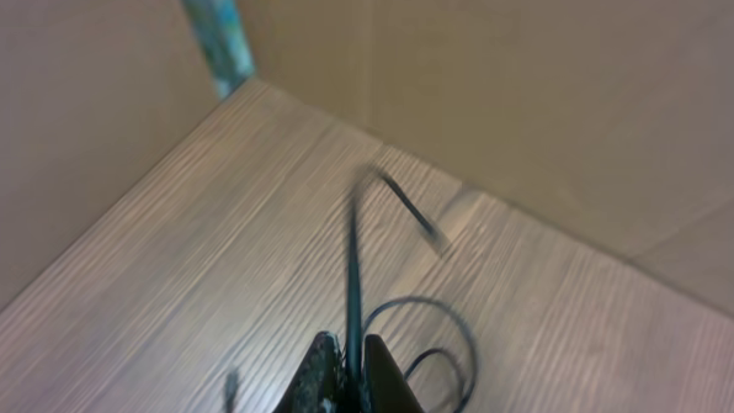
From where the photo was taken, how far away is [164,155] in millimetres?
574

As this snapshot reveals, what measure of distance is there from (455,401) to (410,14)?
0.397 m

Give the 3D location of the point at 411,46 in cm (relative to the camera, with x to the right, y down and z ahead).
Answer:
(4.7, -16.8, 41.8)

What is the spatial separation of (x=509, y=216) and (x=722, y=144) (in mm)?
235

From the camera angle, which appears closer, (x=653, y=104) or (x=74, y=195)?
(x=653, y=104)

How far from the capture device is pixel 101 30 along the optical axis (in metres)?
0.419

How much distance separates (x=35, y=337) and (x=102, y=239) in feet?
0.424

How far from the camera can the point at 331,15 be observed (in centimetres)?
44.9

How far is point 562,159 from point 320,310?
0.314 m

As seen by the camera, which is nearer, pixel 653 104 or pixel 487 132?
pixel 653 104

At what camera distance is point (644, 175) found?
0.381 metres

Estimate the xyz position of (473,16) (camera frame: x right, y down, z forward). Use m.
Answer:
(0.094, -0.168, 0.354)

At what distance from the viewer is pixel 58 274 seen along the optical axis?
19.16 inches

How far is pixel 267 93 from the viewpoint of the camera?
630 millimetres

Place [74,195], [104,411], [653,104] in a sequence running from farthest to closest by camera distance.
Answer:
[74,195] > [104,411] > [653,104]

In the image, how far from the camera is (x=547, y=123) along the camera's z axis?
1.307 feet

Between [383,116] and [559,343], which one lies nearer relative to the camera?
[559,343]

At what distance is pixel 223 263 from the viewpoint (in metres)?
0.494

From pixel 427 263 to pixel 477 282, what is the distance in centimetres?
6.3

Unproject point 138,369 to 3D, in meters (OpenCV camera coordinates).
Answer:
(-0.253, 0.180, 0.435)

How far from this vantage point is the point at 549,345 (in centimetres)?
44.8

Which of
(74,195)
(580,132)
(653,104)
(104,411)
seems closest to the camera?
(653,104)

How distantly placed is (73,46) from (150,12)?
9.7 centimetres
